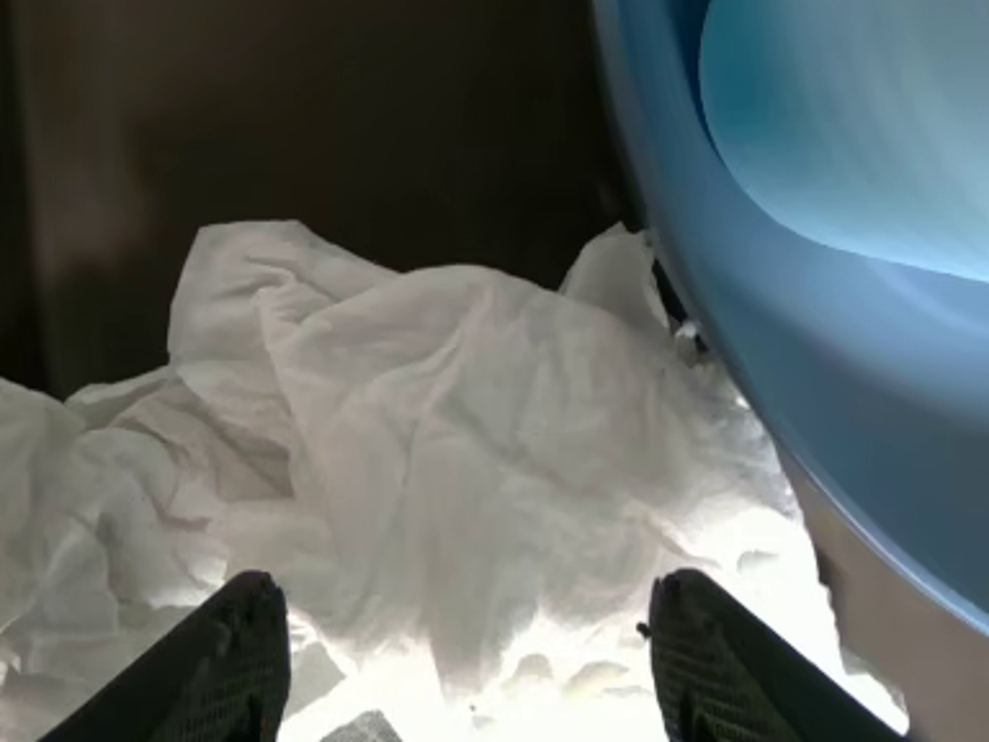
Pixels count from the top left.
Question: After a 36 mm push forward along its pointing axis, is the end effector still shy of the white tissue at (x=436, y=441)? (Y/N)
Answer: N

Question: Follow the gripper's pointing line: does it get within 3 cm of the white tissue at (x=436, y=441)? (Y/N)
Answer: Y

